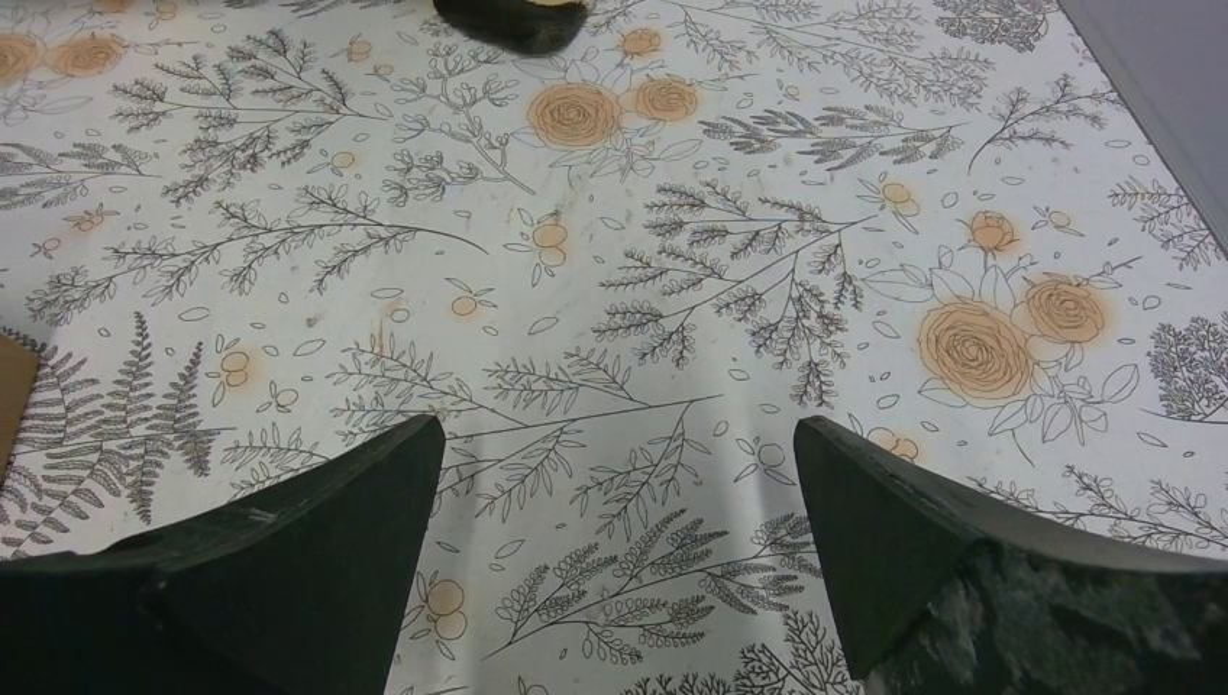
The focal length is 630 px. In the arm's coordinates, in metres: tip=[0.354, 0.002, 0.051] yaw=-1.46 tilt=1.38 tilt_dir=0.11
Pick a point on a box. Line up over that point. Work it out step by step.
Box: at (19, 361)
Going straight down, the gripper lands at: (615, 490)
Offset right in the image ≈ -0.193 m
Offset up in the image ≈ 0.039 m
Image right, in the arm's axes = (cos(yaw), sin(yaw)) = (cos(-1.46), sin(-1.46)) = (0.111, -0.994)
Image up, in the arm's axes = (-sin(yaw), cos(yaw)) = (0.994, 0.111)
Move = offset right × image right + offset up × image up = -0.193 × (0.111, -0.994) + 0.039 × (0.994, 0.111) = (0.017, 0.196) m
New position = tip + move = (0.354, 0.002) + (0.017, 0.196) = (0.371, 0.198) m
Distance to move = √(0.017² + 0.196²) = 0.197 m
Lined up already (within 0.02 m)? 0.197 ≥ 0.02, so no
